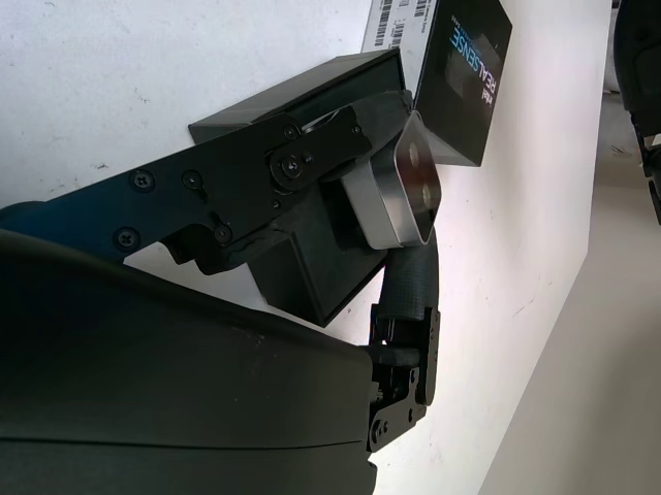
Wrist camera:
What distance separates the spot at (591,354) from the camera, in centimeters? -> 85.1 centimeters
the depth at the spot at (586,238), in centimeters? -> 87.8 centimeters
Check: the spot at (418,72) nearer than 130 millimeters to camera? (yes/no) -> no
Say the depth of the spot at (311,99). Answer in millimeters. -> 141 millimeters
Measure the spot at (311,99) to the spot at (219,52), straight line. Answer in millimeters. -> 43 millimeters
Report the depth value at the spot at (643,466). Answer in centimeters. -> 67.5 centimeters
